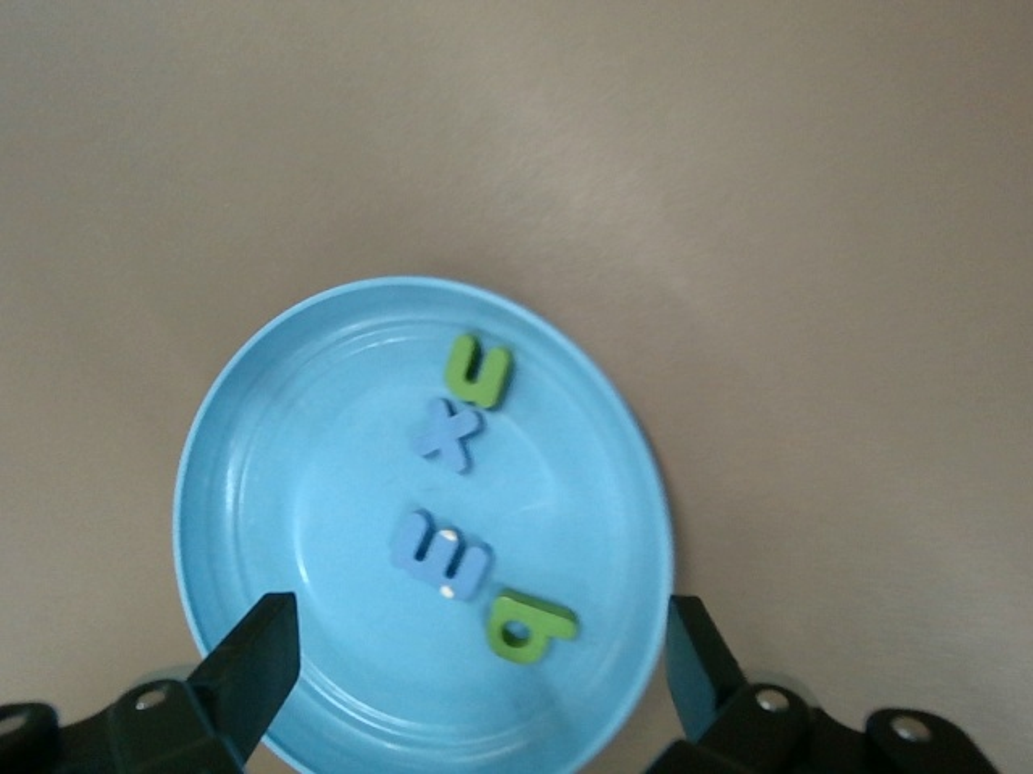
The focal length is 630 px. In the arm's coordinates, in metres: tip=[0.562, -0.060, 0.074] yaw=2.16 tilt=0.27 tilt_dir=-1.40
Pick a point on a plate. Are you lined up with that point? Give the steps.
Plate: pixel (289, 484)
Going straight down, the gripper lands at: (542, 561)
Offset right in the image ≈ -0.109 m
Offset up in the image ≈ 0.028 m
Image right, in the arm's axes = (cos(yaw), sin(yaw)) = (cos(2.16), sin(2.16)) = (-0.556, 0.831)
Image up, in the arm's axes = (-sin(yaw), cos(yaw)) = (-0.831, -0.556)
Move = offset right * image right + offset up * image up = -0.109 * (-0.556, 0.831) + 0.028 * (-0.831, -0.556) = (0.037, -0.106) m
Goal = tip + move = (0.562, -0.060) + (0.037, -0.106) = (0.599, -0.166) m
Length of the move = sqrt(0.037^2 + (-0.106)^2) = 0.112 m
Lined up (within 0.02 m)? 0.112 >= 0.02, so no
